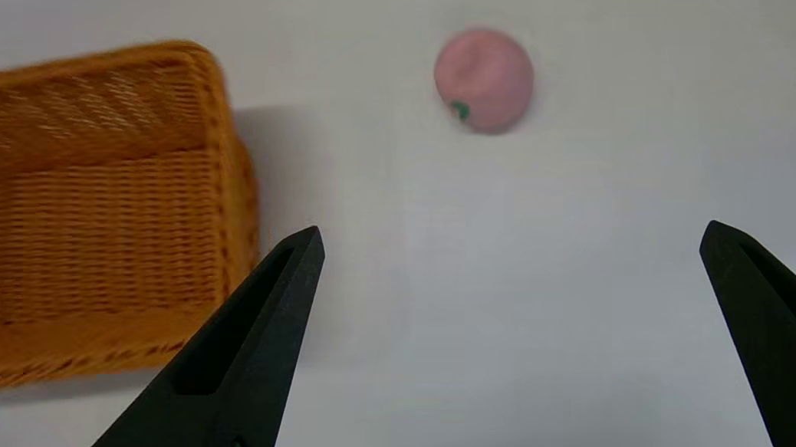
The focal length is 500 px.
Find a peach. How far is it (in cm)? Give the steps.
Pixel: (483, 79)
Edge pixels: (445, 44), (525, 113)
Span in pixels = sqrt((525 - 445)**2 + (113 - 44)**2) = 106 px
Actual span ~ 7.3 cm
Distance = focal length * actual span / span in pixels = 500 * 7.3 / 106 = 34.4 cm
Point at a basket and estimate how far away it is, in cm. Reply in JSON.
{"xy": [89, 204], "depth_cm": 38.2}
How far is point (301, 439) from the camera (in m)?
0.354
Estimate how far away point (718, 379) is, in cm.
33.0
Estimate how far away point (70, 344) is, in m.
0.317
